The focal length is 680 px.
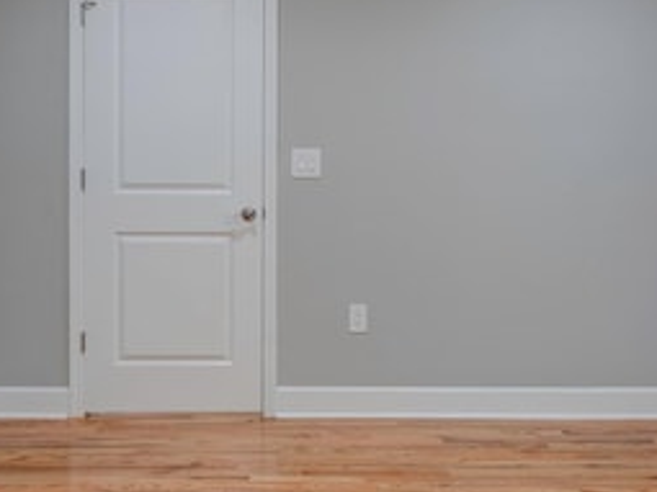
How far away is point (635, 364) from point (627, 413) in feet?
0.75

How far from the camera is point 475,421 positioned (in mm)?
3190

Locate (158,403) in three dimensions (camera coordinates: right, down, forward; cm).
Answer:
(-77, 71, 332)

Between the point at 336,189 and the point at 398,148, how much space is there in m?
0.34

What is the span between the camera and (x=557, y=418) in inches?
125

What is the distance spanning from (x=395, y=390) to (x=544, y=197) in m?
1.14

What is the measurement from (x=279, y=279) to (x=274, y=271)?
0.04m

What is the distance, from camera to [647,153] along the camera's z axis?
3.08 meters

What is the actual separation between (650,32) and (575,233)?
3.28 feet

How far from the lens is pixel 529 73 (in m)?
3.06

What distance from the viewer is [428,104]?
310 centimetres

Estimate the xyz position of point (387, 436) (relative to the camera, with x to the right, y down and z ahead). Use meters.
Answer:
(0.27, 0.81, 3.01)

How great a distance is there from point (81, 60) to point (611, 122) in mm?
2461

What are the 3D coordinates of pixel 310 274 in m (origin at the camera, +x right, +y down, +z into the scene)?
(-0.07, 0.12, 3.21)

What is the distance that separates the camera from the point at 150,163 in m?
3.20

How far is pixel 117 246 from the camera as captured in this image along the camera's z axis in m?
3.24

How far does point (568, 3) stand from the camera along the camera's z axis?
3017 mm

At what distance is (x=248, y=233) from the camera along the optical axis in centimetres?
321
